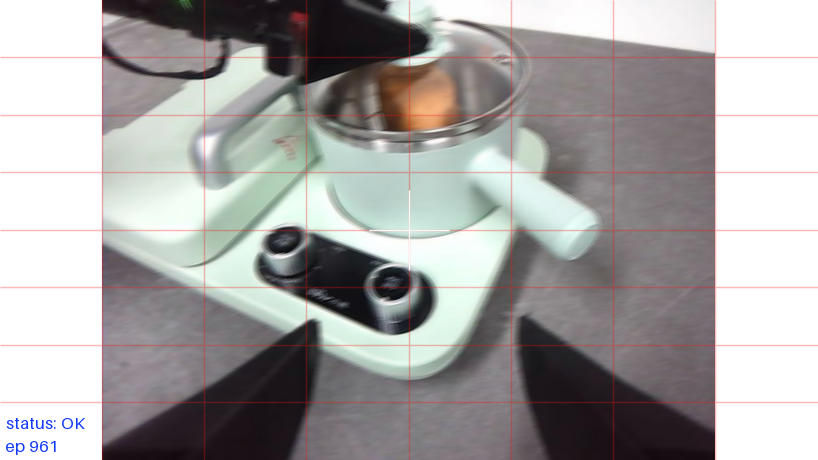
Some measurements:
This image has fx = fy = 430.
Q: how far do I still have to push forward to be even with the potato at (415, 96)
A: 20.7 cm
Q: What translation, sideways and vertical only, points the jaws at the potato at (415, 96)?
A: 0.1 cm to the left; 4.9 cm up
